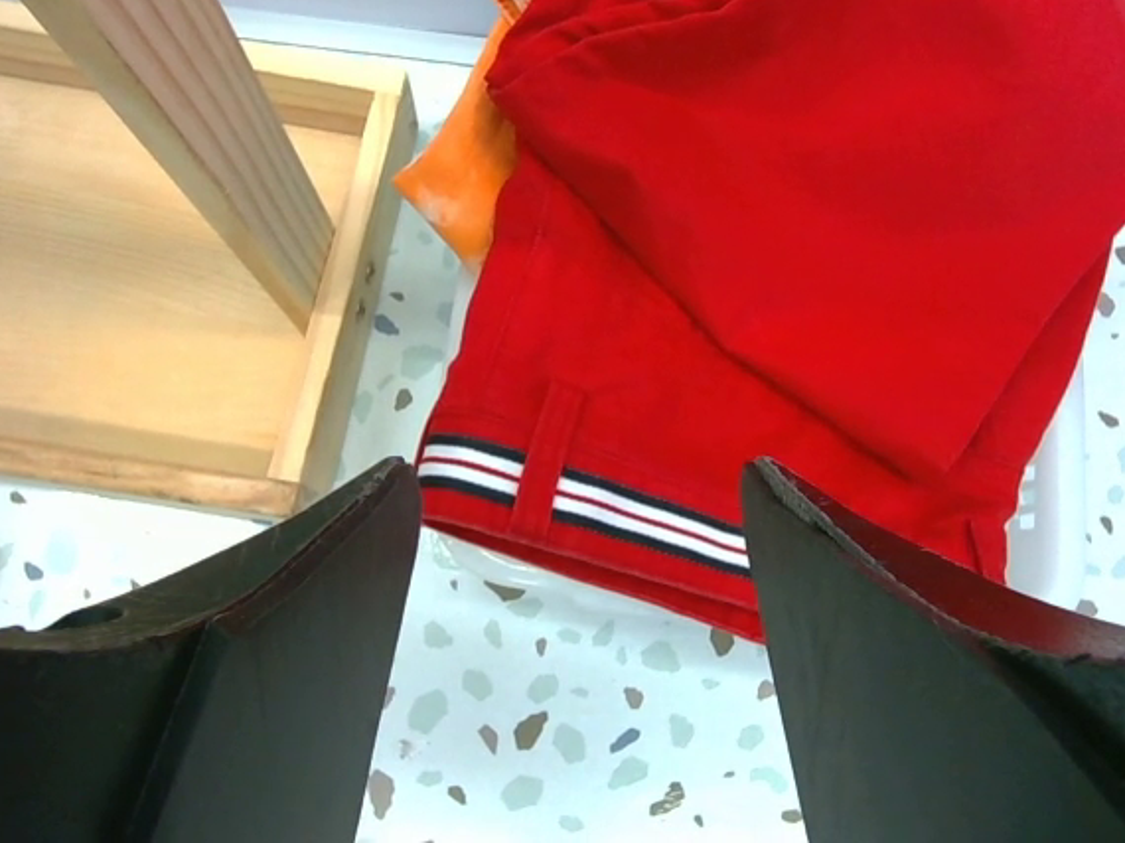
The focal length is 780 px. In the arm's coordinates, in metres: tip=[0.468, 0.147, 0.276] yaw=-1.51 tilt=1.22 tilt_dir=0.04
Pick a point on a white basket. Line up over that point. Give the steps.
White basket: pixel (1049, 526)
Going straight down, the gripper lands at: (559, 547)
Gap right in the image ≈ 0.202 m
Gap up in the image ≈ 0.017 m
Image right, in the arm's axes = (cos(yaw), sin(yaw)) = (cos(-1.51), sin(-1.51)) = (0.061, -0.998)
Image up, in the arm's axes = (-sin(yaw), cos(yaw)) = (0.998, 0.061)
Move = gap right × image right + gap up × image up = 0.202 × (0.061, -0.998) + 0.017 × (0.998, 0.061) = (0.029, -0.201) m
Goal = tip + move = (0.468, 0.147) + (0.029, -0.201) = (0.497, -0.054) m
Length of the move = √(0.029² + (-0.201)²) = 0.203 m
Already lined up (within 0.02 m)? 0.203 ≥ 0.02, so no
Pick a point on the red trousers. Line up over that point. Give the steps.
Red trousers: pixel (841, 137)
Going straight down, the gripper lands at: (559, 547)
Gap right in the image ≈ 0.101 m
Gap up in the image ≈ 0.146 m
Image right, in the arm's axes = (cos(yaw), sin(yaw)) = (cos(-1.51), sin(-1.51)) = (0.061, -0.998)
Image up, in the arm's axes = (-sin(yaw), cos(yaw)) = (0.998, 0.061)
Move = gap right × image right + gap up × image up = 0.101 × (0.061, -0.998) + 0.146 × (0.998, 0.061) = (0.152, -0.092) m
Goal = tip + move = (0.468, 0.147) + (0.152, -0.092) = (0.620, 0.055) m
Length of the move = √(0.152² + (-0.092)²) = 0.178 m
Already lined up (within 0.02 m)? 0.178 ≥ 0.02, so no
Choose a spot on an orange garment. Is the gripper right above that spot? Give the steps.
Orange garment: pixel (456, 180)
Going straight down, the gripper lands at: (559, 547)
Gap right in the image ≈ -0.039 m
Gap up in the image ≈ 0.130 m
Image right, in the arm's axes = (cos(yaw), sin(yaw)) = (cos(-1.51), sin(-1.51)) = (0.061, -0.998)
Image up, in the arm's axes = (-sin(yaw), cos(yaw)) = (0.998, 0.061)
Move = gap right × image right + gap up × image up = -0.039 × (0.061, -0.998) + 0.130 × (0.998, 0.061) = (0.127, 0.047) m
Goal = tip + move = (0.468, 0.147) + (0.127, 0.047) = (0.595, 0.194) m
Length of the move = √(0.127² + 0.047²) = 0.135 m
Lined up (within 0.02 m)? 0.135 ≥ 0.02, so no
